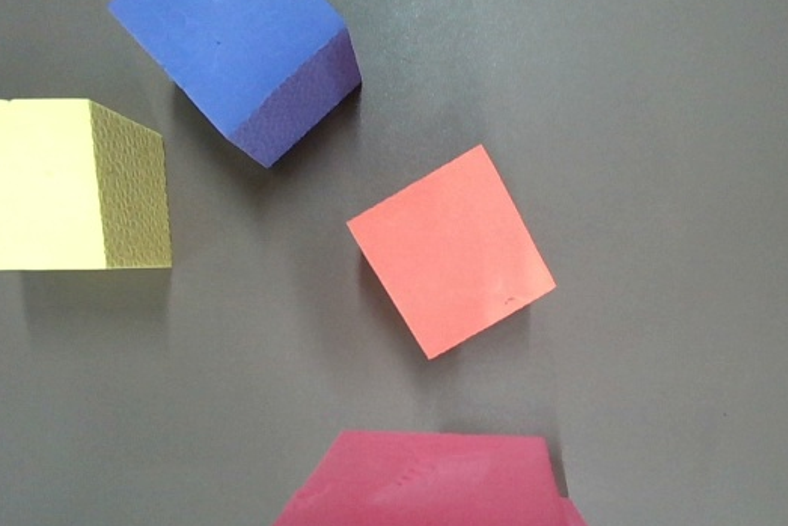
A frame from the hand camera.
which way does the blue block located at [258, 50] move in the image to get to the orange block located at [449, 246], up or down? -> down
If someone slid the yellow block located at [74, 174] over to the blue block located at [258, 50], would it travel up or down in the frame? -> up
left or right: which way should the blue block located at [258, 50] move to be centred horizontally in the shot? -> right
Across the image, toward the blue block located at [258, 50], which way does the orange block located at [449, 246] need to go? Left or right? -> left
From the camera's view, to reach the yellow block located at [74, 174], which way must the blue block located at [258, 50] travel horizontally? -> left
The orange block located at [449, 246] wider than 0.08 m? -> no
